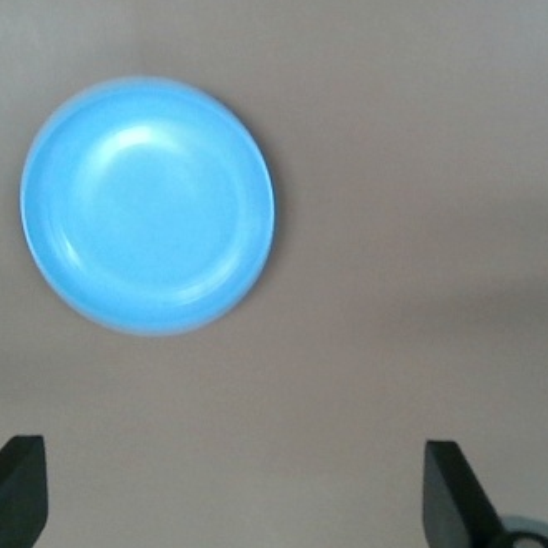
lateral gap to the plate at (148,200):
left 9.5 cm
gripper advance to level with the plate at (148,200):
36.5 cm
